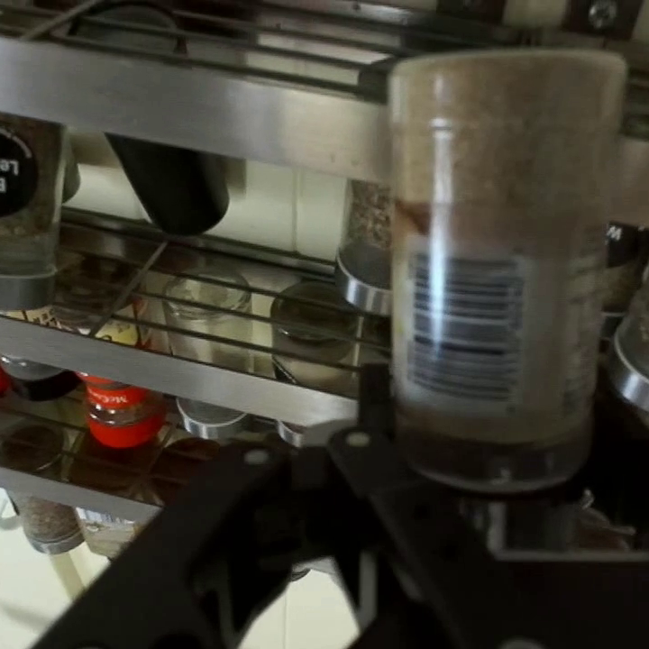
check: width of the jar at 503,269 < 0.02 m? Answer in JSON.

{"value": false}

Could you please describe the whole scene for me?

A black gripper is in front of a tiered rack that holds many spice containers. A clear container with light brown contents and a barcode label is close to the camera on the right. Pale tiles can be seen behind the rack, and the view is tilted.

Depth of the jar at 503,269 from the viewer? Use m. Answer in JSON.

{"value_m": 0.115}

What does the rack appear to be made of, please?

The rack appears to be made of metal.

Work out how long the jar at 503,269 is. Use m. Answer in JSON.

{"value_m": 0.080}

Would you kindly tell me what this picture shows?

It shows a close, tilted view of a spice rack filled with containers, with a dark gripper in the foreground.

